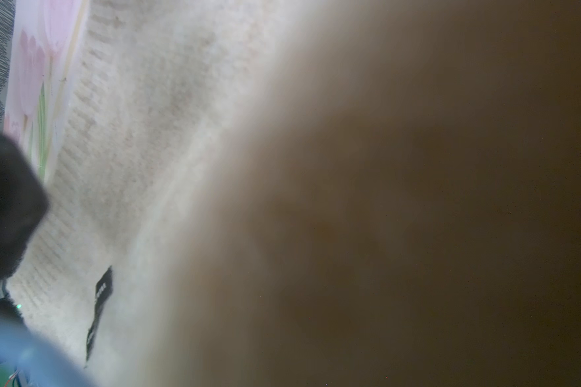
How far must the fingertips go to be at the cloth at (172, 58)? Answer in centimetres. ~11.4 cm
